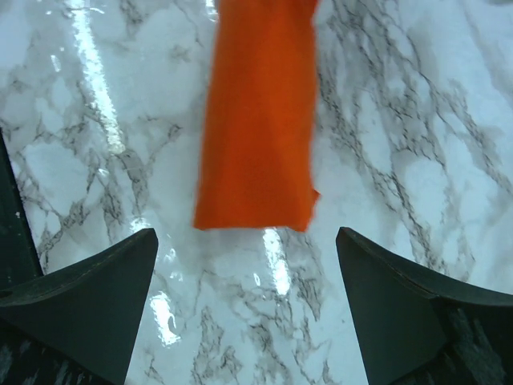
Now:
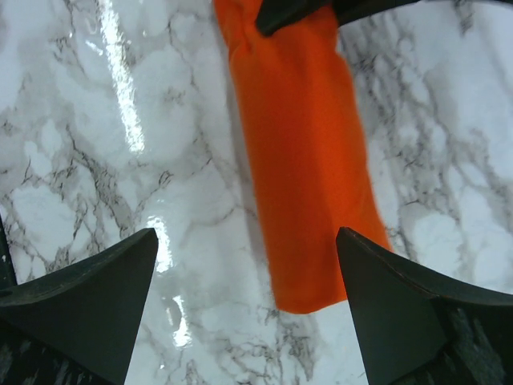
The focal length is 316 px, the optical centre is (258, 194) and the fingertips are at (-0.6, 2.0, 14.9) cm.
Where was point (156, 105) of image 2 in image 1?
[163, 62]
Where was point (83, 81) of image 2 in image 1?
[91, 39]
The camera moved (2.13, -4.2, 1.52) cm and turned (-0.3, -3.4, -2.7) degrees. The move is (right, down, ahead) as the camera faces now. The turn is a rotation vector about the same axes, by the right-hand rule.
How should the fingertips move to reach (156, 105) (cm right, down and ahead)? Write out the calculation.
In image 1: (163, 62)
Lens distortion: small
Corrected for the turn = (163, 62) rotated by (0.3, 3.4, 2.7) degrees = (189, 58)
Parallax in y = 58 - 105 = -47 px
Pixels from centre = 58 - 194 = -136 px
Depth = (focal length · move down - pixels from centre · move ahead) / parallax = (316 · (-4.2) - (-136) · 1.52) / (-47) = (-1327.2 - (-206.72)) / (-47) = -1120.48 / (-47) = 23.8 cm
Right of the camera = (x - centre x) · depth / focal length = (156 - 258) · 23.8 / 316 = -7.7 cm
Down from the camera = (y - centre y) · depth / focal length = (105 - 194) · 23.8 / 316 = -6.7 cm
Offset = (right, down, depth) - fingertips = (-7.7, -6.7, 23.8) - (-0.6, 2.0, 14.9) = (-7.1, -8.7, 8.9) cm
Would closing now pinch that exact spot? no
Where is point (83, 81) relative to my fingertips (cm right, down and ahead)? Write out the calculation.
In image 1: (91, 39)
Lens distortion: small
Corrected for the turn = (91, 39) rotated by (0.3, 3.4, 2.7) degrees = (121, 34)
Parallax in y = 34 - 81 = -47 px
Pixels from centre = 34 - 194 = -160 px
Depth = (focal length · move down - pixels from centre · move ahead) / parallax = (316 · (-4.2) - (-160) · 1.52) / (-47) = (-1327.2 - (-243.2)) / (-47) = -1084 / (-47) = 23.1 cm
Right of the camera ≈ -12.9 cm
Down from the camera ≈ -8.4 cm
Offset = (right, down, depth) - fingertips = (-12.9, -8.4, 23.1) - (-0.6, 2.0, 14.9) = (-12.3, -10.4, 8.2) cm
Would closing now pinch that exact spot? no
